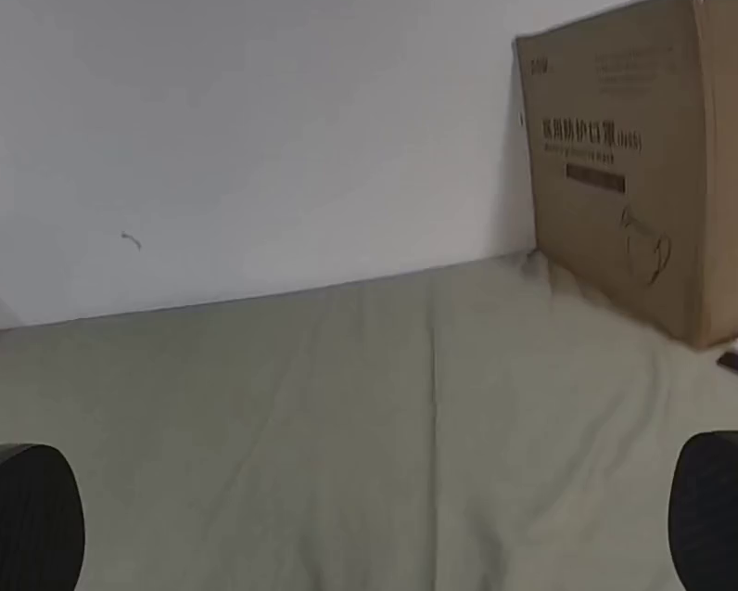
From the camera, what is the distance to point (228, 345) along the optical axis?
3.030 ft

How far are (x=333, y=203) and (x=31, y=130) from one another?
72.3cm

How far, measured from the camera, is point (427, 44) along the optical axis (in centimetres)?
105.3

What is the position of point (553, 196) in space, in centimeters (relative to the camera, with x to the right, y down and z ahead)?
(40.2, -20.6, 109.0)

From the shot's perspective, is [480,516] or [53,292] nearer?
[480,516]

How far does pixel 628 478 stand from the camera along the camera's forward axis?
0.48 meters

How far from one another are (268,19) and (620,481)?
1037 mm

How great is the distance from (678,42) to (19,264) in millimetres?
1386

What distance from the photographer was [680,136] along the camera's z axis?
0.62 meters

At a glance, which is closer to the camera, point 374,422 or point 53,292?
point 374,422

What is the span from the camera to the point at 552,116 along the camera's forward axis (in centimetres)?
99.6

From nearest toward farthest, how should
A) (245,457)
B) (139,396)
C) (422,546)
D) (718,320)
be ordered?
(422,546), (245,457), (718,320), (139,396)

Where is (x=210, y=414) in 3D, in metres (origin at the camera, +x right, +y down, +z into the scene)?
(-0.215, 0.169, 0.705)

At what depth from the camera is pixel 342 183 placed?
1134 millimetres

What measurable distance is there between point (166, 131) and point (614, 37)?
2.962ft

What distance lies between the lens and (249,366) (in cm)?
83.6

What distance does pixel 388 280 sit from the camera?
116.4cm

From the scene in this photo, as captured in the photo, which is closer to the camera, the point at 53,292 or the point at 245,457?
the point at 245,457

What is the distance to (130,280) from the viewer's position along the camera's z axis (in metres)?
1.14

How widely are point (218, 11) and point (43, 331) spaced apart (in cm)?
82.3

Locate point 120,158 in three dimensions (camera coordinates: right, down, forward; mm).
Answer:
(-551, -284, 1051)

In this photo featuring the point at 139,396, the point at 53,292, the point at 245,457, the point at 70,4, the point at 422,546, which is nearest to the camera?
the point at 422,546

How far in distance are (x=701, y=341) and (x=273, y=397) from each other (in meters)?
0.61
